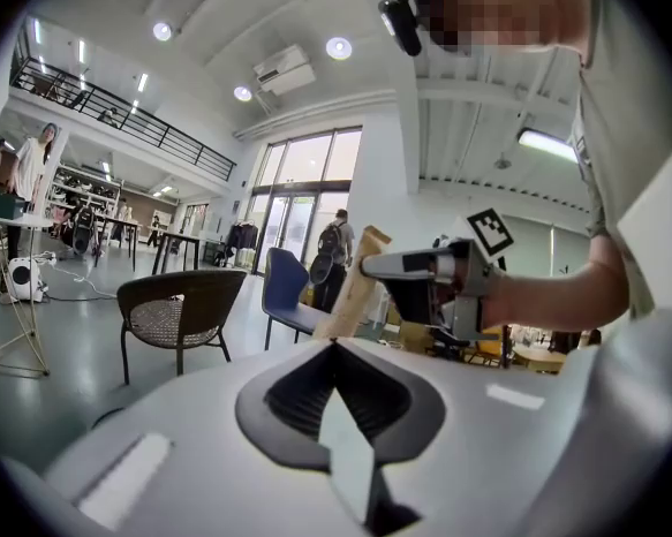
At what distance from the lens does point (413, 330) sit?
8.605 feet

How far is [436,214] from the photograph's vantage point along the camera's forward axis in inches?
104.11

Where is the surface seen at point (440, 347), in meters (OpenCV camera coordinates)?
(1.642, 1.258, 2.399)

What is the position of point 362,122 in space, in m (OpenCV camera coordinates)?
(0.660, -3.463, 3.320)

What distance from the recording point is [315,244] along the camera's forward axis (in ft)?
12.163

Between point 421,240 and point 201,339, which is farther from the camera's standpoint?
point 421,240

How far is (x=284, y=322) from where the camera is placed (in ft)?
3.037

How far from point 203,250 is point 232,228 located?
129.7cm

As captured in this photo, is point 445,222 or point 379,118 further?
point 379,118

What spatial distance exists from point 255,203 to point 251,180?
2.432 ft

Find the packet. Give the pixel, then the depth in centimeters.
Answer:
(354, 290), 21.0 centimeters

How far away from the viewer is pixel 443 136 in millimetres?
1602

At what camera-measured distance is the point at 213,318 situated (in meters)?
0.584

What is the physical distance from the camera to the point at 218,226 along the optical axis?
4.693m

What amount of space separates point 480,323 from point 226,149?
6.761 meters

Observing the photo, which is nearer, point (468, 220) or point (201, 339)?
point (468, 220)

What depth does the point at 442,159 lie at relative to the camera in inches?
79.96

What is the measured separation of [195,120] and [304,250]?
5.028m
